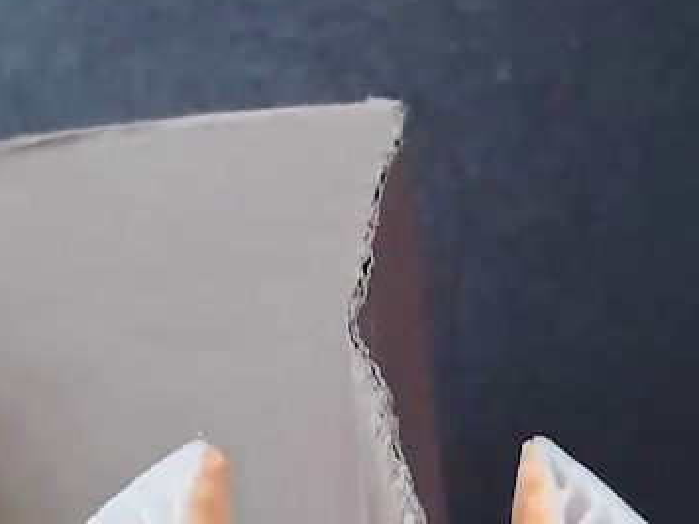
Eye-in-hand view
The spot at (297, 197) has a depth from the camera of 0.162 m.
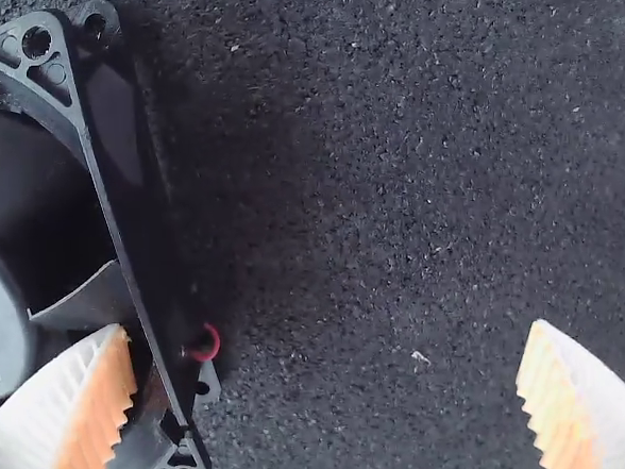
The spot at (486, 452) has a depth from the camera of 0.148 m.
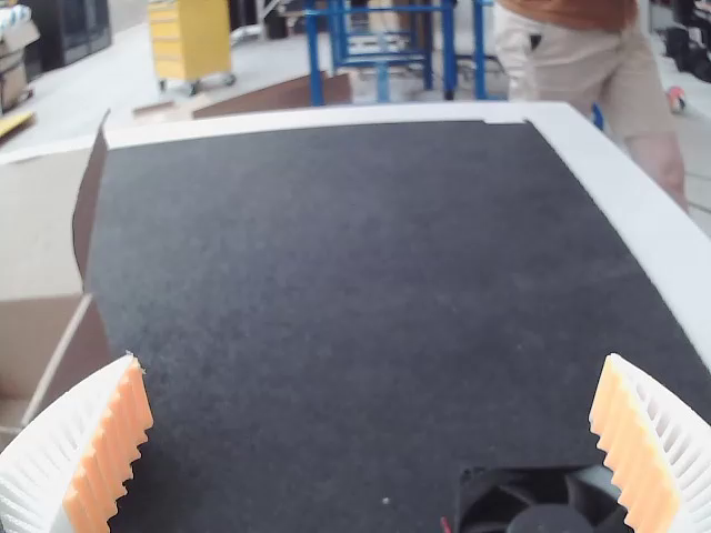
The spot at (490, 123) has a depth from the camera of 0.908 m.
